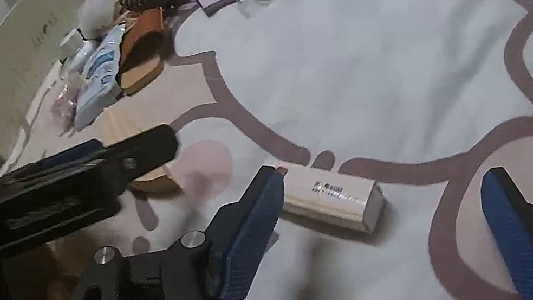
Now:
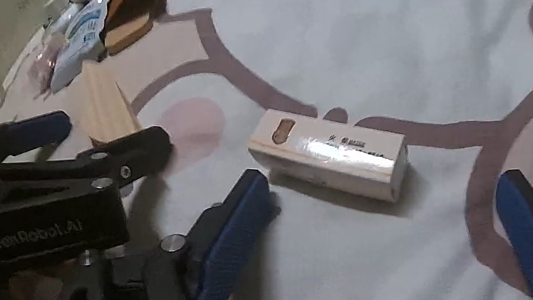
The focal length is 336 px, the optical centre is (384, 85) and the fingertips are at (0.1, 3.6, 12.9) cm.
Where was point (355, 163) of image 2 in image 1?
[337, 200]
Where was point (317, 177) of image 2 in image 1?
[306, 211]
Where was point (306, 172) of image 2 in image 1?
[298, 207]
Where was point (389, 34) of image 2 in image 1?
[373, 74]
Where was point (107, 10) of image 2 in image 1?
[120, 52]
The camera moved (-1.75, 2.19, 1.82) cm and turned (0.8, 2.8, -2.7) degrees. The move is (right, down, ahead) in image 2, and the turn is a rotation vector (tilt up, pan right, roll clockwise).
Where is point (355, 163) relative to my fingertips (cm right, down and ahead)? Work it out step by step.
Match in image 1: (337, 200)
Lens distortion: too large to triangulate
Depth ≈ 10.4 cm
Right of the camera = (x − centre x) × depth ÷ focal length = (355 − 384) × 10.4 ÷ 336 = -0.9 cm
Down from the camera = (y − centre y) × depth ÷ focal length = (163 − 85) × 10.4 ÷ 336 = 2.4 cm
From the fingertips = (right, down, depth) − fingertips = (-0.9, 2.4, 10.4) − (0.1, 3.6, 12.9) = (-1.0, -1.2, -2.5) cm
If I closed now, would that point be between the fingertips? maybe
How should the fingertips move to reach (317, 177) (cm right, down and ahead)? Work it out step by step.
Match in image 1: (306, 211)
Lens distortion: too large to triangulate
Depth ≈ 11.1 cm
Right of the camera ≈ -2.3 cm
Down from the camera ≈ 3.2 cm
From the fingertips = (right, down, depth) − fingertips = (-2.3, 3.2, 11.1) − (0.1, 3.6, 12.9) = (-2.4, -0.4, -1.8) cm
If I closed now, would that point be between the fingertips? maybe
